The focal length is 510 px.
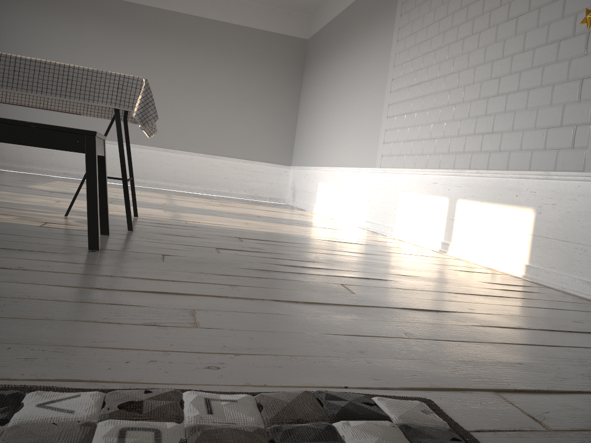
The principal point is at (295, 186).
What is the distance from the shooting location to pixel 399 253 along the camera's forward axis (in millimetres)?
3225

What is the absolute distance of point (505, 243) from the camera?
3023 millimetres

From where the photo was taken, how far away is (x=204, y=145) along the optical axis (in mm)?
7719

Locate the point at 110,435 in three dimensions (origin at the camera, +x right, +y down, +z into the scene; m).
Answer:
(-0.22, 0.30, 0.62)

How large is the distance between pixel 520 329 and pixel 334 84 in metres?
5.23

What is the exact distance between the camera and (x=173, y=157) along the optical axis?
7.61 m

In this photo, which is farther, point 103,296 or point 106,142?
point 106,142

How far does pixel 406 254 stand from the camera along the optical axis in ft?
10.5

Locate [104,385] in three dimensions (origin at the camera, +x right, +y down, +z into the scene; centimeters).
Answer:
(-31, 32, 82)

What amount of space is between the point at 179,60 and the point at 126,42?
779 mm

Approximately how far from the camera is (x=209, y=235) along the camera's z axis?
9.52ft

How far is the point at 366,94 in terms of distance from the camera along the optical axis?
5.43 metres

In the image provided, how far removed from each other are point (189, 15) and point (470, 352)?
725cm

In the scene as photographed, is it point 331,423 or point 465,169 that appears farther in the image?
point 465,169

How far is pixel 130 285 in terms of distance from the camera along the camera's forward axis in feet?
4.92

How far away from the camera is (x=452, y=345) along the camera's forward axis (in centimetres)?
132

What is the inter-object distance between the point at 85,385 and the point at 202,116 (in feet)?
23.3

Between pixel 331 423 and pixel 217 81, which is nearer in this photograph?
pixel 331 423

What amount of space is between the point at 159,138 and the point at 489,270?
567 cm

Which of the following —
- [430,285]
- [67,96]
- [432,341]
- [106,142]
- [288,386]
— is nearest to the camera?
[288,386]

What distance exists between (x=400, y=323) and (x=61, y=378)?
94 centimetres

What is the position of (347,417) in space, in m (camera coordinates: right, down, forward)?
(0.08, 0.34, 0.75)

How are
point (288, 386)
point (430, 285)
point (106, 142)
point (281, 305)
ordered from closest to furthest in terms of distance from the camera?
point (288, 386) → point (281, 305) → point (430, 285) → point (106, 142)
